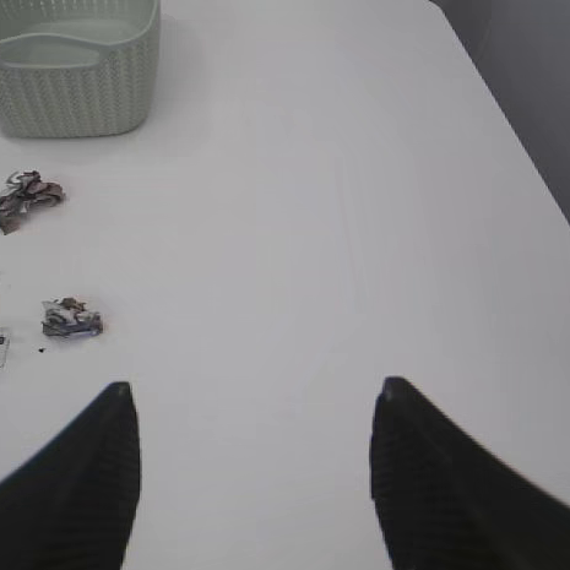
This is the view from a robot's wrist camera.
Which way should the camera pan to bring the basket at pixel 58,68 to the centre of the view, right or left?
left

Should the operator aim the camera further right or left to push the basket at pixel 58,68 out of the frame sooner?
right

